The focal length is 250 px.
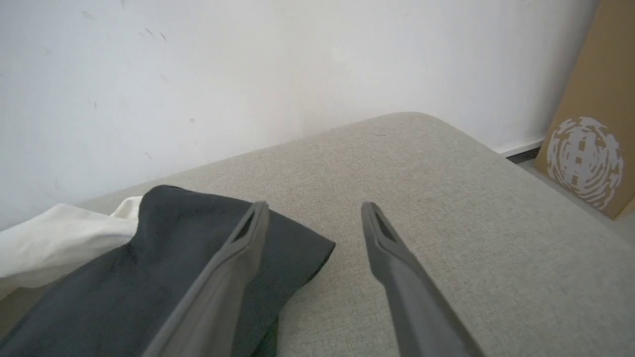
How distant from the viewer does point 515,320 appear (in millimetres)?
157

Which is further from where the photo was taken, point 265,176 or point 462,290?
point 265,176

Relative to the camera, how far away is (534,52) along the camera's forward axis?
0.55 meters

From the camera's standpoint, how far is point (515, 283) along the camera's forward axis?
17.5cm

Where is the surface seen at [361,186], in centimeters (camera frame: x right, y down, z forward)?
(5.5, 1.0, 28.8)

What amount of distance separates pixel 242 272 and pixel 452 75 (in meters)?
0.64

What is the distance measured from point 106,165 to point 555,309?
0.73m

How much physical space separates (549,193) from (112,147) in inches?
28.10

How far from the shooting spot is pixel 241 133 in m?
0.54

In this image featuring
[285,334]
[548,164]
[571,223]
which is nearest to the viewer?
[285,334]

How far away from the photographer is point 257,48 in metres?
0.45

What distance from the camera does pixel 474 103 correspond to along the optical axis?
0.61 m

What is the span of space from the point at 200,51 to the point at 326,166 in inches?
12.54

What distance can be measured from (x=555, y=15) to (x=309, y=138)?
0.63 meters

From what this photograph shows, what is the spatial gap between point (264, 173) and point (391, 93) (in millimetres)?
366

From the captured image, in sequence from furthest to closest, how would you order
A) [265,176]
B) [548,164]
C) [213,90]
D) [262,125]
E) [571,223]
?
[548,164]
[262,125]
[213,90]
[265,176]
[571,223]

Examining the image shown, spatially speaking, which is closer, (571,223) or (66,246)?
(66,246)

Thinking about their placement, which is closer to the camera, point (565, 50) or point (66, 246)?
point (66, 246)

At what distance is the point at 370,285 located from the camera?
7.57 inches

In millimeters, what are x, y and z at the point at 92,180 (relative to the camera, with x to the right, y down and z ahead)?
(-498, 6, 539)

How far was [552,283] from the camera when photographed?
0.17 metres

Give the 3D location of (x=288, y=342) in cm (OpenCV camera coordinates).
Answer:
(-1.8, 11.6, 17.0)

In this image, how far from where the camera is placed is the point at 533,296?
0.17 meters
